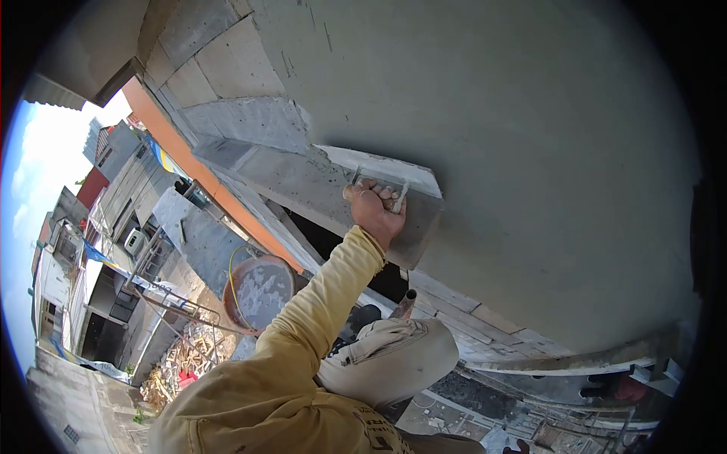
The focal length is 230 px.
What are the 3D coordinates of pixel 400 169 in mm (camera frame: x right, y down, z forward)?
(76, -111, 362)

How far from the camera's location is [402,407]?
56.2cm

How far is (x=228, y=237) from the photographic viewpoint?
41.98 inches

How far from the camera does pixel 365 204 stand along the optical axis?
35.6 centimetres

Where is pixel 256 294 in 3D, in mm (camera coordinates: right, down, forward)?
(-315, 184, 695)

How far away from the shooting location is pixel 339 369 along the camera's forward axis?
0.390 meters

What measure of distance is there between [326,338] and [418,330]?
0.168 meters

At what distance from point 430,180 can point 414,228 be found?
102 mm

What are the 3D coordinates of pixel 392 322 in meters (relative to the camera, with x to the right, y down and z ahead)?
(0.075, 0.163, 0.422)

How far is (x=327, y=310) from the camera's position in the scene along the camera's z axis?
1.007ft

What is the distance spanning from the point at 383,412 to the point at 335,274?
0.562 metres

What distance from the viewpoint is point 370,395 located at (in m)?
0.370

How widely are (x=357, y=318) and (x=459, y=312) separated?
18.90 inches

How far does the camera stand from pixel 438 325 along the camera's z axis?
0.387m

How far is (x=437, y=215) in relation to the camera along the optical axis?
42.0 cm

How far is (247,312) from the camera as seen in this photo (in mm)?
676
